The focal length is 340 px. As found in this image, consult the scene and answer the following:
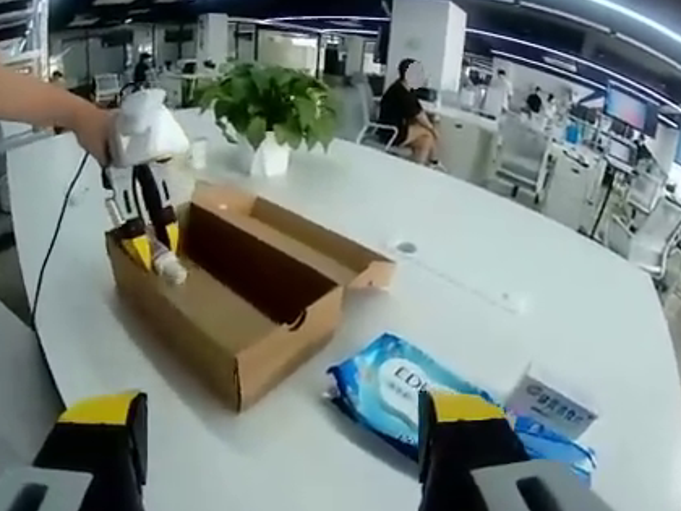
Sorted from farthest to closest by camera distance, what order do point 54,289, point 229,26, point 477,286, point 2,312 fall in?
point 229,26
point 477,286
point 54,289
point 2,312

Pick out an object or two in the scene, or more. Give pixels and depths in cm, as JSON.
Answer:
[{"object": "potted green plant", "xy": [269, 106], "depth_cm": 73.8}, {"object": "open brown cardboard shoe box", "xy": [229, 325], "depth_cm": 41.0}, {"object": "white table", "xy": [440, 349], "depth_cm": 43.6}, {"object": "blue soft plastic wipes pack", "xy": [407, 390], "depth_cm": 33.3}]

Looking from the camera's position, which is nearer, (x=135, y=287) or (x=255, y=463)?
(x=255, y=463)

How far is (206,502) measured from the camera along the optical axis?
0.732 ft

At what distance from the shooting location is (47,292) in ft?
1.24

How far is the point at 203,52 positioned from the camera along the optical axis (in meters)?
5.18

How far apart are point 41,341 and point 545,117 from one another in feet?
20.42

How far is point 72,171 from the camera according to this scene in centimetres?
80.0

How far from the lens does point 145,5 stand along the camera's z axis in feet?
14.49

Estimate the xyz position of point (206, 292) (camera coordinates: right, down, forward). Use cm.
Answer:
(-18.7, 5.4, 45.3)

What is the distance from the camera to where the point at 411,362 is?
1.213 ft

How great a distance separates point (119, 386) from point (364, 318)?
1.064 ft

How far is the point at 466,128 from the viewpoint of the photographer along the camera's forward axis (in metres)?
2.92

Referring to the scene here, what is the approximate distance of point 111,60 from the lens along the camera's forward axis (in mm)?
4545

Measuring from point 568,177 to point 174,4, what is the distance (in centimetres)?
698.9

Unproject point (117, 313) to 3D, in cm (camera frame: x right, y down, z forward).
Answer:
(-29.6, 8.3, 38.5)

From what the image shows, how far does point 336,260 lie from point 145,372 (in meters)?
0.34

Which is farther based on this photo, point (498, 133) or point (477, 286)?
point (498, 133)
